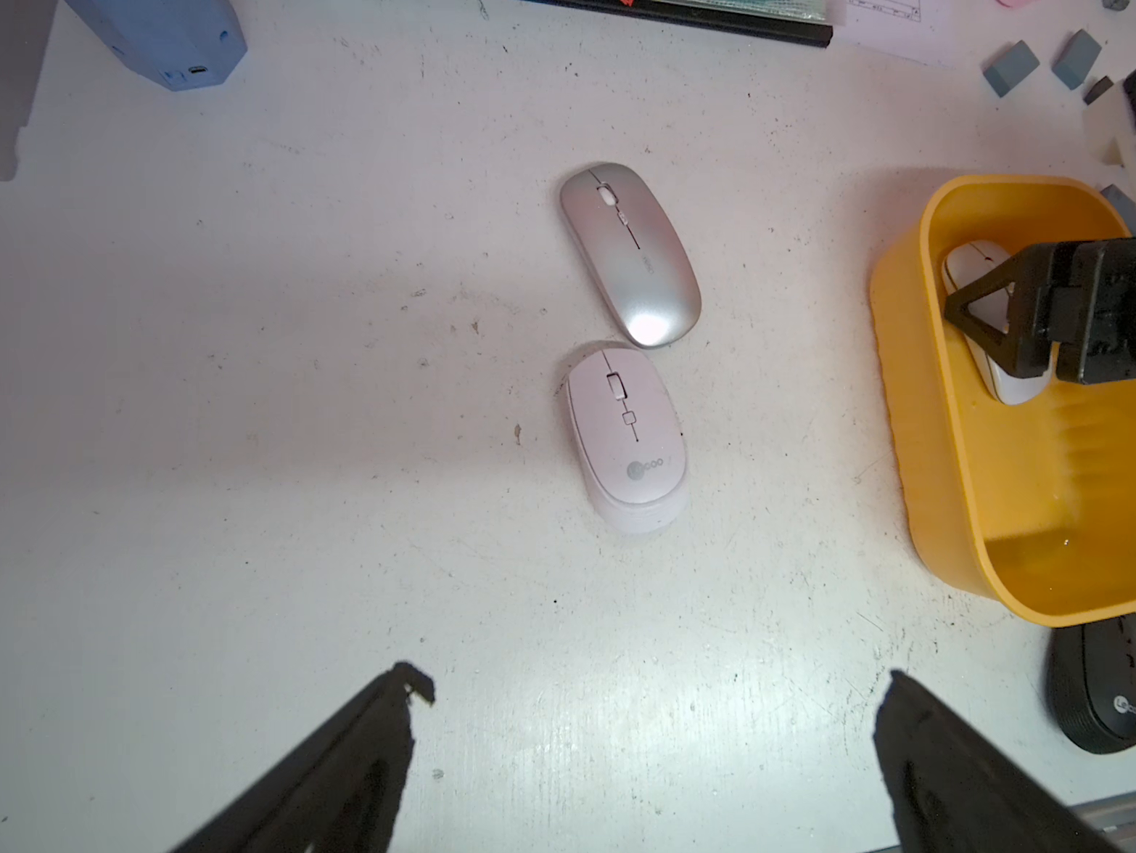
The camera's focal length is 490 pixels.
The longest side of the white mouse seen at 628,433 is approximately 10 centimeters.
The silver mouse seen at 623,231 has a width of 6 centimeters.
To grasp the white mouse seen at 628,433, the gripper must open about 6 centimeters.
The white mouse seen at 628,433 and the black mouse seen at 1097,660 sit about 33 centimeters from each other.
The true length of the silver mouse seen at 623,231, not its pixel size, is 11 centimeters.
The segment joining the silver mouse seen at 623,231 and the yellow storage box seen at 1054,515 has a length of 35 centimeters.
